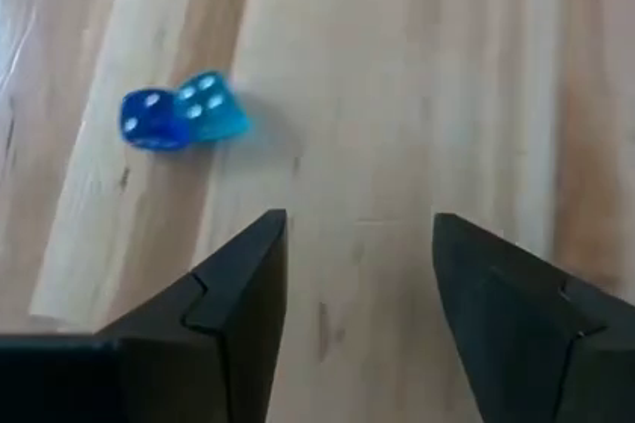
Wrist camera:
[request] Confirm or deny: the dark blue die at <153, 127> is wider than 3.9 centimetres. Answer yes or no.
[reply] No.
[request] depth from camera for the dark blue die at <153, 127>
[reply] 0.128 metres.
